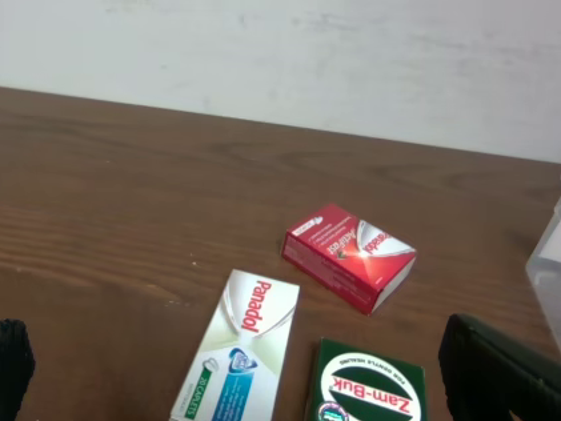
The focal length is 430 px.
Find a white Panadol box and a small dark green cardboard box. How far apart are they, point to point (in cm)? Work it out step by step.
White Panadol box: pixel (227, 397), depth: about 23.1 cm
Small dark green cardboard box: pixel (365, 384), depth: about 24.9 cm
Gap across the image: about 8.0 cm
Depth gap = 24.9 - 23.1 = 1.8 cm
Distance = sqrt(gap across the image^2 + depth gap^2) = sqrt(8.0^2 + 1.8^2) = 8.2 cm
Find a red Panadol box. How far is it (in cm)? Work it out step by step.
Pixel: (357, 259)
Edges: (303, 221), (396, 286)
Apparent span = sqrt((396 - 303)^2 + (286 - 221)^2) = 113 px
Physical span: about 8.8 cm
Depth = focal length * physical span / apparent span = 430 * 8.8 / 113 = 33.5 cm
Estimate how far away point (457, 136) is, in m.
0.60
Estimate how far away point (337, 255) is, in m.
0.34
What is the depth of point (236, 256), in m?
0.37
